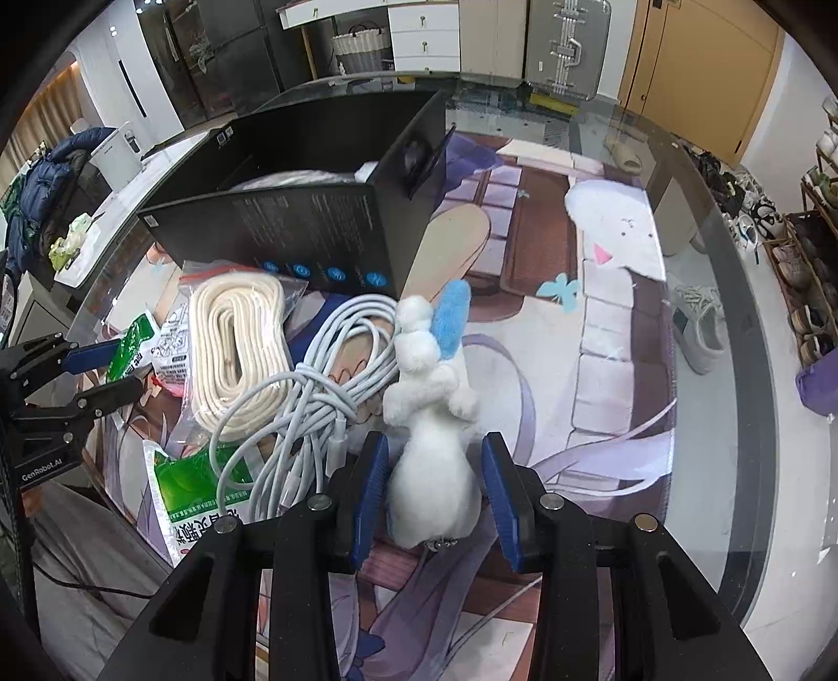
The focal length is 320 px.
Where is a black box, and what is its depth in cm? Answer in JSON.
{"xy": [350, 240], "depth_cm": 12.5}
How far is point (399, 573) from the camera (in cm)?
11.0
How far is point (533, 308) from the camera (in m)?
0.159
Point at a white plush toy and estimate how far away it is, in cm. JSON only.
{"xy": [434, 488], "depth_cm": 10.3}
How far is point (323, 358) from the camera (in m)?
0.137
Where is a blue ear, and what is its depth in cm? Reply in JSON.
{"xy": [455, 299], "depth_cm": 12.4}
